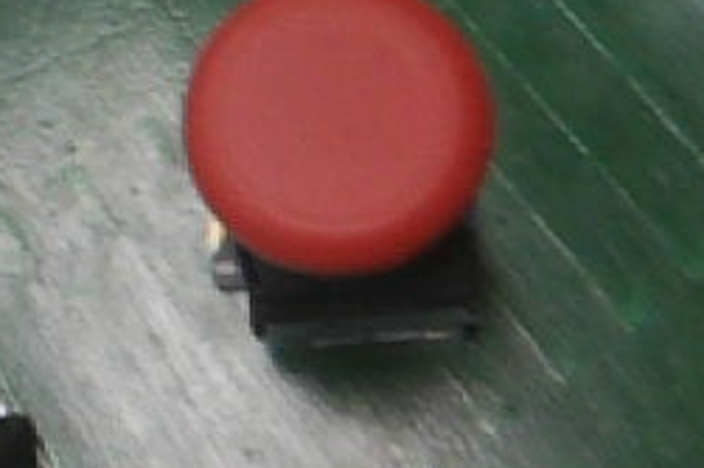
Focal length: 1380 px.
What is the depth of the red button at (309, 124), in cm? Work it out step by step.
Actual size ≈ 3.4 cm
Opposite edges: (186, 124), (492, 124)
Size in pixels = 492 - 186 = 306 px
Depth = focal length × actual size / size in pixels = 1380 × 3.4 / 306 = 15.3 cm
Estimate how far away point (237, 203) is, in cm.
14.7
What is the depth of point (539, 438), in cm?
22.7
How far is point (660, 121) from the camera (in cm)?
24.4
